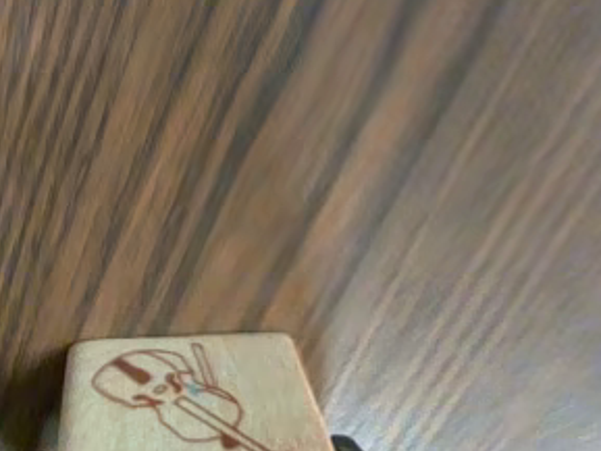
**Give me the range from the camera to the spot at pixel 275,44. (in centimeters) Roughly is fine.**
It's 8 centimeters away.

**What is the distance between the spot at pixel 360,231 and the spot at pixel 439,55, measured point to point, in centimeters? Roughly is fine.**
2 centimeters

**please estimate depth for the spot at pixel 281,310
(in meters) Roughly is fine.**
Roughly 0.09 meters from the viewpoint.

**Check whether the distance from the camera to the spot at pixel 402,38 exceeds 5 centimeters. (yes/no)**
Yes.

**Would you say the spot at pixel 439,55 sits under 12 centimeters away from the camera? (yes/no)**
Yes.

